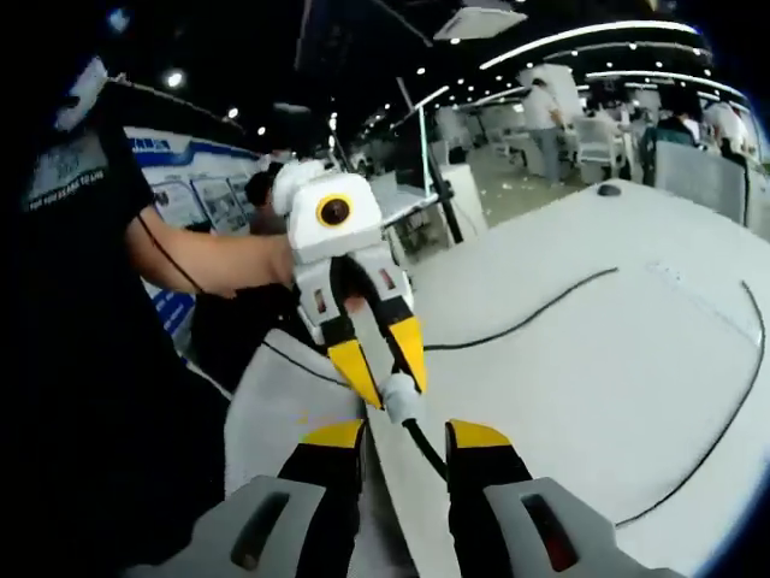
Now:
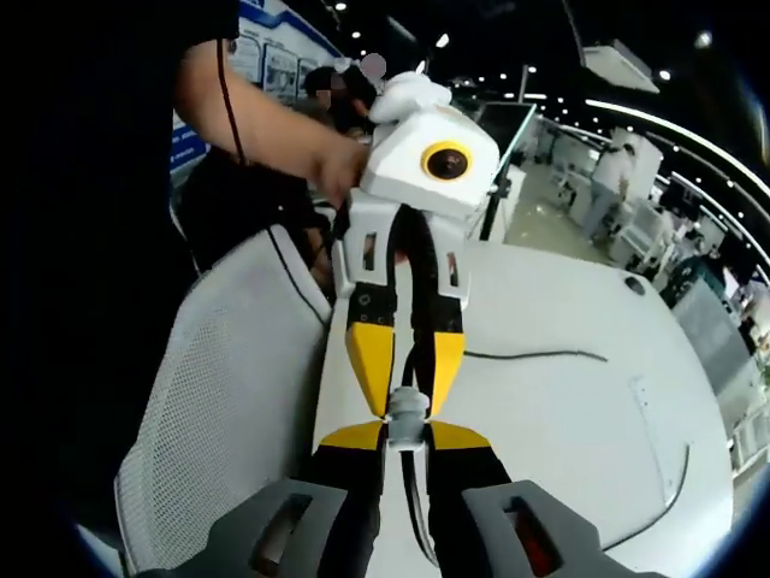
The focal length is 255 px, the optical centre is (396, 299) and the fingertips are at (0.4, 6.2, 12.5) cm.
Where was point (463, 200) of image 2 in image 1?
[367, 228]
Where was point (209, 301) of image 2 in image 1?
[245, 416]
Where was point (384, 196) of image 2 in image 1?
[313, 260]
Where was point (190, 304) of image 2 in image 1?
[230, 424]
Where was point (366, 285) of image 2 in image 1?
[327, 323]
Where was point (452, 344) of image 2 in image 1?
[408, 328]
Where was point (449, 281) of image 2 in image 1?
[387, 288]
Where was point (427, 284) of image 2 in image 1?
[375, 300]
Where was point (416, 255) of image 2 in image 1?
[362, 286]
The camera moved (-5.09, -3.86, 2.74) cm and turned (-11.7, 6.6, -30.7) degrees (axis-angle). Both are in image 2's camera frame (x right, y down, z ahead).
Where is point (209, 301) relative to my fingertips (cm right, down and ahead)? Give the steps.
In image 1: (245, 416)
Lens distortion: too large to triangulate
Depth ≈ 20.6 cm
Right of the camera ≈ -18.8 cm
Down from the camera ≈ 0.3 cm
Offset = (right, down, depth) - fingertips = (-18.8, 0.3, 20.6) - (0.4, 6.2, 12.5) = (-19.2, -5.9, 8.1) cm
Would the fingertips close on that exact spot? no
